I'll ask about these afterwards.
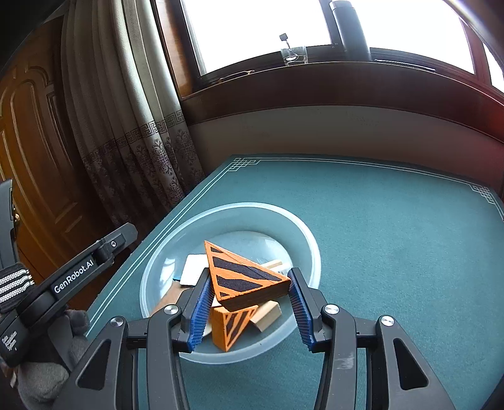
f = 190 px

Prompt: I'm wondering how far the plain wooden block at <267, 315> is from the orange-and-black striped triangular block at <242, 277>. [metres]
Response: The actual distance between the orange-and-black striped triangular block at <242, 277> and the plain wooden block at <267, 315> is close to 0.089 m.

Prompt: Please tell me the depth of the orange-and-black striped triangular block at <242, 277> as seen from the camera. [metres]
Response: Looking through the camera, the orange-and-black striped triangular block at <242, 277> is about 0.099 m away.

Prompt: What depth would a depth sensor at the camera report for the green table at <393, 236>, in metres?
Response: The photo places the green table at <393, 236> at a depth of 0.210 m.

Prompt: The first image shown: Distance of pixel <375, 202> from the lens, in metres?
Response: The depth of pixel <375, 202> is 0.265 m.

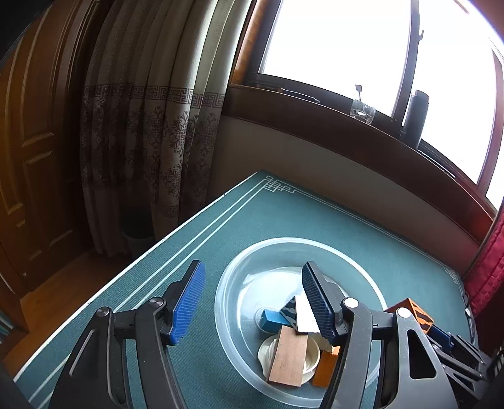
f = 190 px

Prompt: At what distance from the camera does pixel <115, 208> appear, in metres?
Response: The camera sees pixel <115, 208> at a depth of 0.733 m.

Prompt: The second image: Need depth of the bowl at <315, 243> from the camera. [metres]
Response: Measured from the camera, the bowl at <315, 243> is 0.271 m away.

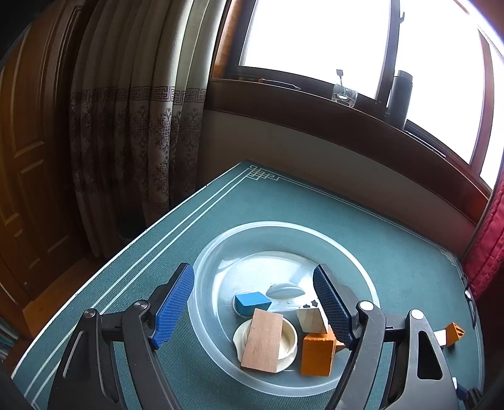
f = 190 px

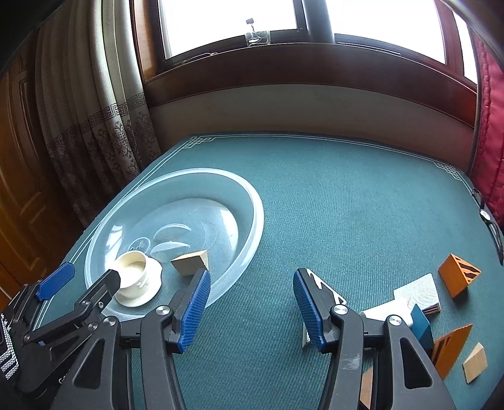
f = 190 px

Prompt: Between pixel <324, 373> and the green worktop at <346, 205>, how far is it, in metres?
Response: The 3D distance between the green worktop at <346, 205> and pixel <324, 373> comes to 0.190 m.

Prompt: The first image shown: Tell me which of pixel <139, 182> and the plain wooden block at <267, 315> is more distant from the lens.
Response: Of pixel <139, 182> and the plain wooden block at <267, 315>, the one with the larger depth is pixel <139, 182>.

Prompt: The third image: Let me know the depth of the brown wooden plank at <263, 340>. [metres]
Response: Looking through the camera, the brown wooden plank at <263, 340> is about 0.130 m away.

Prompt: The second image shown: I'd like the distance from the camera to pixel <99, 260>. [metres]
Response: Pixel <99, 260> appears at a camera distance of 0.809 m.

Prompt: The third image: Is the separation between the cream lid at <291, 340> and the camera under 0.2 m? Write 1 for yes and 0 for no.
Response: 1

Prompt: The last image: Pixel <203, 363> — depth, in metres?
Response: The camera is separated from pixel <203, 363> by 0.118 m.

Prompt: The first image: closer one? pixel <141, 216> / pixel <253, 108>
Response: Between pixel <141, 216> and pixel <253, 108>, the one that comes first in depth is pixel <253, 108>.

